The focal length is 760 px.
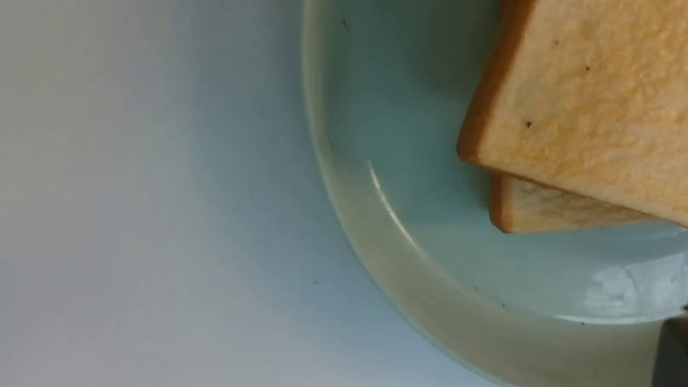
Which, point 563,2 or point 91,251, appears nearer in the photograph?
point 563,2

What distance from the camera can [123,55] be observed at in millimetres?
179

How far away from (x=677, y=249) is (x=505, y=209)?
61 mm

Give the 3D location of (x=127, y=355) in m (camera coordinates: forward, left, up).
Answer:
(0.200, 0.054, -0.041)

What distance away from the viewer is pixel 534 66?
151 millimetres

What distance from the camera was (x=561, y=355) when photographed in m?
0.209

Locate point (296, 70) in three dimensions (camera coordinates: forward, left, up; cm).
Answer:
(17.9, 1.1, 2.9)

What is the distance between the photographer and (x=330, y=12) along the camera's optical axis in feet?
0.571

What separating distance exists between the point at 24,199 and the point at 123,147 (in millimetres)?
25

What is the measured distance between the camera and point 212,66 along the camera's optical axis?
17.9cm

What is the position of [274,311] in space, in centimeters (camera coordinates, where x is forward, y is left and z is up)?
(20.0, 1.8, -3.0)

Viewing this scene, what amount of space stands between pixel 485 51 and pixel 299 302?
0.260 ft

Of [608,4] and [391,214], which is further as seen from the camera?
[391,214]

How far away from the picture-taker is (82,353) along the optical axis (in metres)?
0.198

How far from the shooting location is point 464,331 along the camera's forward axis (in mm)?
198

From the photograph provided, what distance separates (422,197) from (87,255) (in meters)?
0.082

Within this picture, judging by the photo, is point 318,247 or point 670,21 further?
point 318,247

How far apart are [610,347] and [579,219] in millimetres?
52

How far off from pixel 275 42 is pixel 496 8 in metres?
0.053

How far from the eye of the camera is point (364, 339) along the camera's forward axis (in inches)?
8.00

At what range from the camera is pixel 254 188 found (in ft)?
0.614
